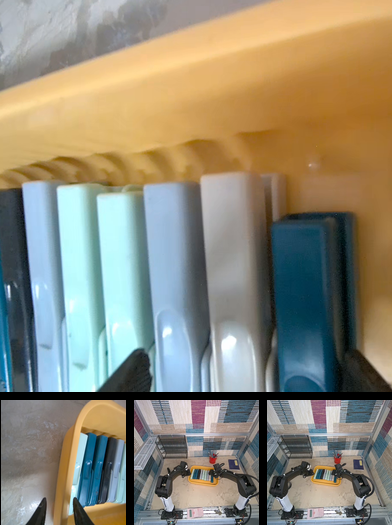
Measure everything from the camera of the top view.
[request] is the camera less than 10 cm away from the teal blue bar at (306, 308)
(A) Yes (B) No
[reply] (A) Yes
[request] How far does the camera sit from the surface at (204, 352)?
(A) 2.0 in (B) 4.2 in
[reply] (B) 4.2 in
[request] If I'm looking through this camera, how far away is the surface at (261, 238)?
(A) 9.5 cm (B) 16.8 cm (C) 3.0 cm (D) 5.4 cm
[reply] (A) 9.5 cm
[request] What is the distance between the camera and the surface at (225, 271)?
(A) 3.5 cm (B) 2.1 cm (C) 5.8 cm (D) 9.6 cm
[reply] (D) 9.6 cm
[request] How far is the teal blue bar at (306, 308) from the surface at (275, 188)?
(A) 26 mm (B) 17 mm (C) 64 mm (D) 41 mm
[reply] (D) 41 mm
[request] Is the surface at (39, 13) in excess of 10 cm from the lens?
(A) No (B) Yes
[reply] (B) Yes
